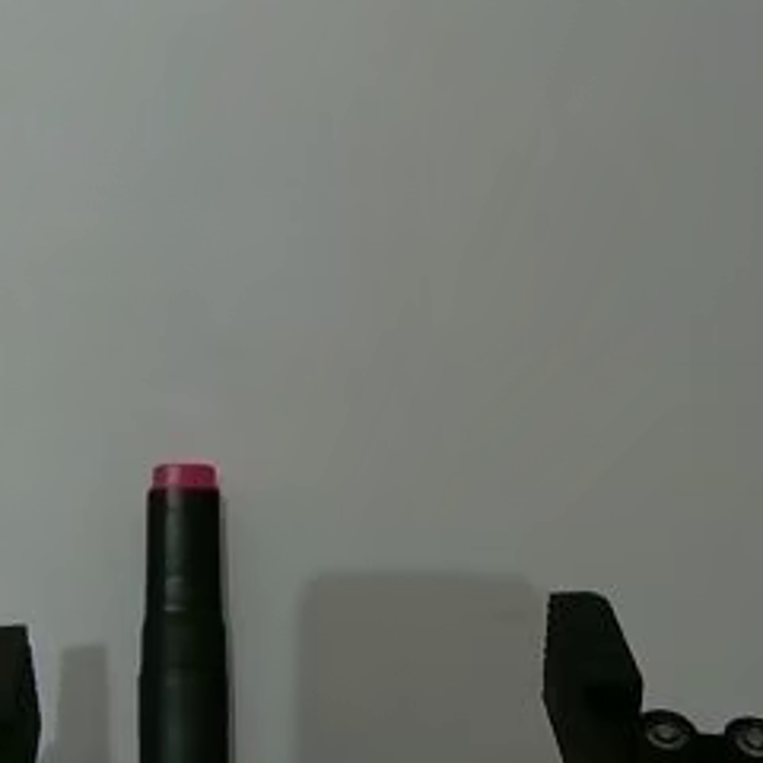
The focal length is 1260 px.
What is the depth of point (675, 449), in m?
0.263
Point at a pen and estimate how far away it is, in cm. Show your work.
Position in the image: (179, 678)
Edge pixels: (138, 696), (230, 696)
Apparent size = 230 − 138 = 92 px
Real size ≈ 1.6 cm
Distance from the camera = focal length × real size ÷ apparent size = 1260 × 1.6 ÷ 92 = 21.9 cm
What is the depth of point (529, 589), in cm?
24.9
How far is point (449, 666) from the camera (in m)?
0.242
